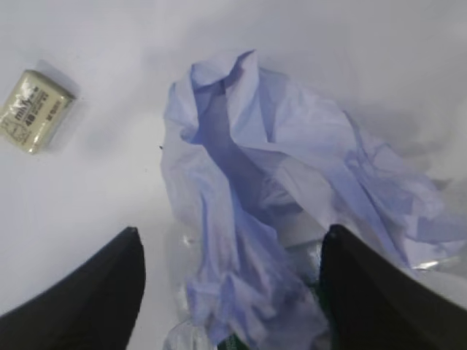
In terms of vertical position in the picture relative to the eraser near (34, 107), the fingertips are further down.
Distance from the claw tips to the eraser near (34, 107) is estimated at 4.3 in.
